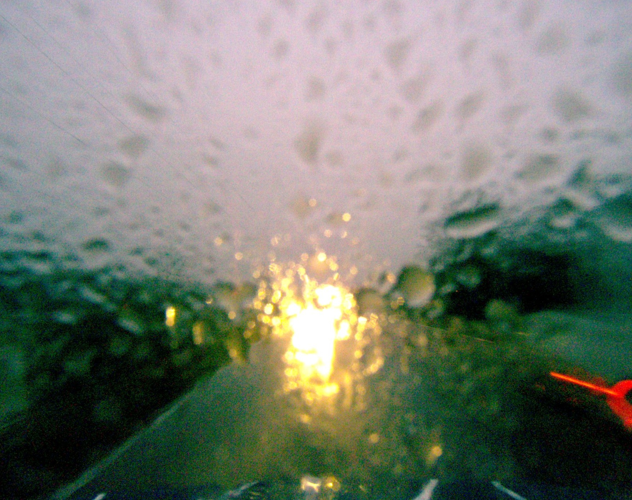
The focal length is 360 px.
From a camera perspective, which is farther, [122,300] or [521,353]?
[122,300]

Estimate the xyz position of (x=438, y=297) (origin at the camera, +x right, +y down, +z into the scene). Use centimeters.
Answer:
(1160, 450, 3298)

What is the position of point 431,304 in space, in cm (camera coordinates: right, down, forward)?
(1244, 584, 3731)

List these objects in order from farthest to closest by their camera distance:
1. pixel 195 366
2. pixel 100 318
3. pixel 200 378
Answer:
pixel 100 318
pixel 195 366
pixel 200 378

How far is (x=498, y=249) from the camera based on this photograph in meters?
22.2

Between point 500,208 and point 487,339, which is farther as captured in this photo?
point 500,208

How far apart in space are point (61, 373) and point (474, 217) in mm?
34414

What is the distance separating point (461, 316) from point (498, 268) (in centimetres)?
487

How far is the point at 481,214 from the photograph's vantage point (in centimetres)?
3406

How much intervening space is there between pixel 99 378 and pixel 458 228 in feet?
111

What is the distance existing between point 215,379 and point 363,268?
6111 mm

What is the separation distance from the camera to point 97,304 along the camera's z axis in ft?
35.3

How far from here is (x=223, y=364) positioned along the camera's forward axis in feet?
29.5

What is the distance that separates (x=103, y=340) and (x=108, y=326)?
2.02 ft

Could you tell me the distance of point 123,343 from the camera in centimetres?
1139

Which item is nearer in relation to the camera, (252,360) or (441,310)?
(252,360)

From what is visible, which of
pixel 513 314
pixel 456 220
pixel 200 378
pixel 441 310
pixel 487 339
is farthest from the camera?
pixel 456 220

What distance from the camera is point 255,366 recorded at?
28.5 ft

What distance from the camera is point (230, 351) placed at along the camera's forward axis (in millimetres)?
10947

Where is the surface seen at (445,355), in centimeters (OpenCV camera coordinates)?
(363, 292, 949)

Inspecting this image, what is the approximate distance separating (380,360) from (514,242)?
14.8m

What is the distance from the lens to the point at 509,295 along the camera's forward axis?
760 inches

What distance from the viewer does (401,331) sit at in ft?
52.7
